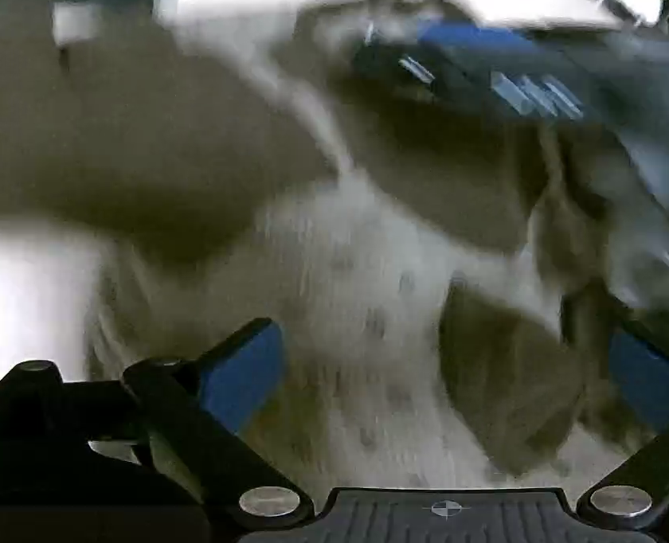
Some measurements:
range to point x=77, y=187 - 20.7 cm.
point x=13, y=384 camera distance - 8.9 cm.
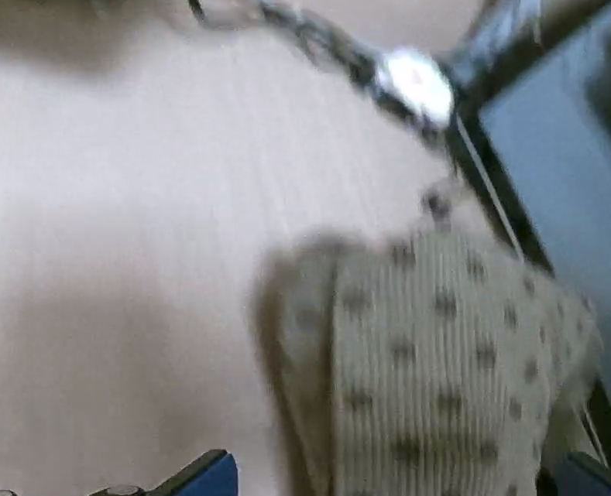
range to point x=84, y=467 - 20.2 cm.
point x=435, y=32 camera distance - 54.5 cm.
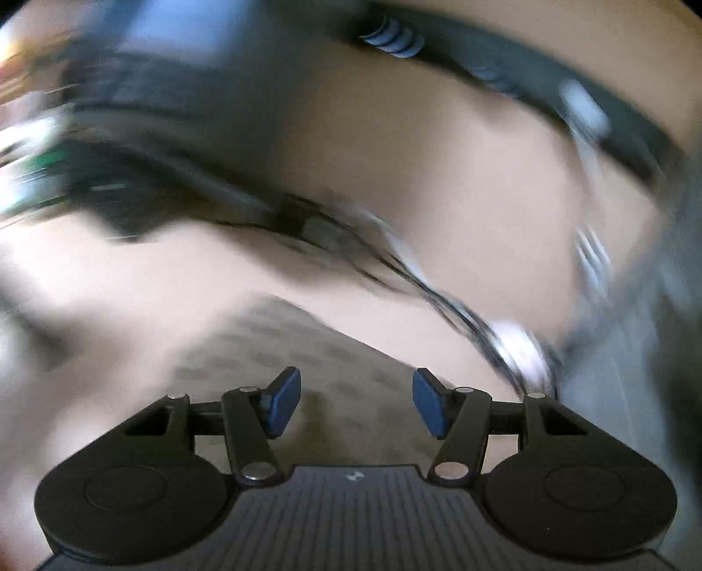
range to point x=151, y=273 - 32.2 cm.
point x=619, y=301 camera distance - 29.3 cm.
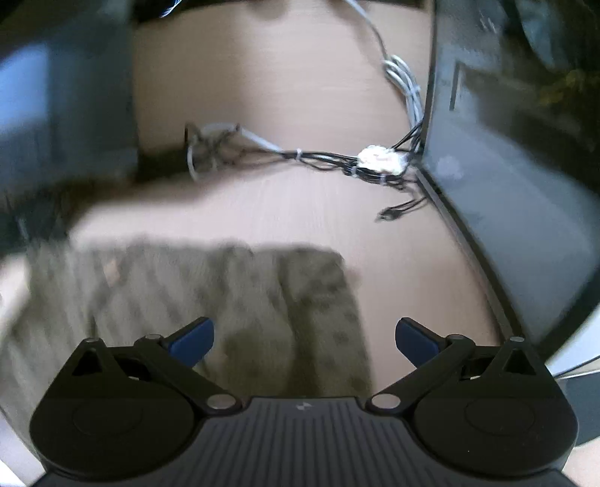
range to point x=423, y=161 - 39.2 cm.
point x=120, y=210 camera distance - 37.9 cm.
